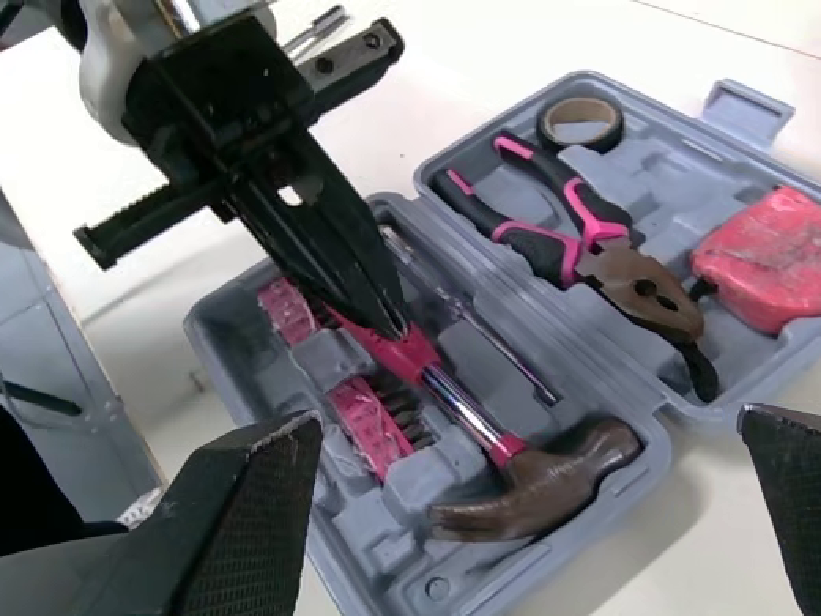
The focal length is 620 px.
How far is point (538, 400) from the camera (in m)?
0.234
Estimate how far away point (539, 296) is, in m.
0.256
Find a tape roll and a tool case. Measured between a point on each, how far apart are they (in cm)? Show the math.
Tape roll: at (590, 122), depth ~ 32.7 cm
Tool case: at (415, 594), depth ~ 20.4 cm
Gap across the image ~ 22.2 cm
Depth gap = 32.7 - 20.4 = 12.3 cm
Total distance = sqrt(gap across the image**2 + depth gap**2) = sqrt(22.2**2 + 12.3**2) = 25.4 cm
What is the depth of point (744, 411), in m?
0.102
